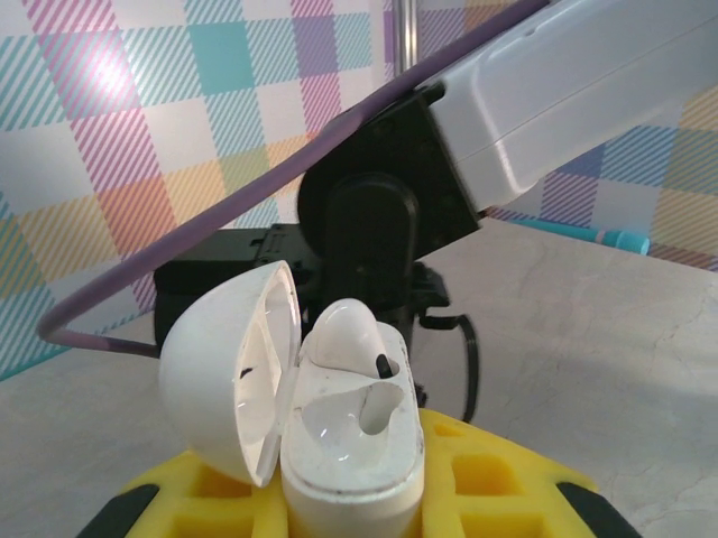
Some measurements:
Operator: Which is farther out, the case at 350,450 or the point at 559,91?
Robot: point at 559,91
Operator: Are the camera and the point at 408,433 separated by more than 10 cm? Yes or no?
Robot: No.
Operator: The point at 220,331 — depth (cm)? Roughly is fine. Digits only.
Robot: 6
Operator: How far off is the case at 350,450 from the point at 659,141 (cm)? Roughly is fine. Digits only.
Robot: 76
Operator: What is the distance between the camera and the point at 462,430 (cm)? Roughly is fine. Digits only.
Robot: 8
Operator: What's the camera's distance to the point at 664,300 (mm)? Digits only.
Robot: 534
